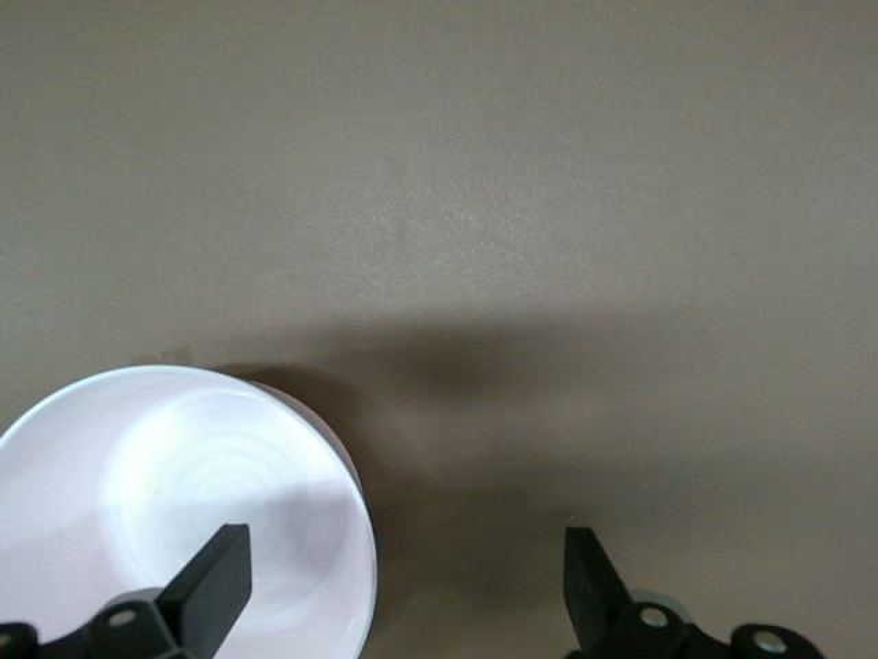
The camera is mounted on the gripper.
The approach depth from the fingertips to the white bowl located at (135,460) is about 1 inch.
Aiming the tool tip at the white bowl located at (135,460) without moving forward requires 4 inches to the left and 1 inch up.
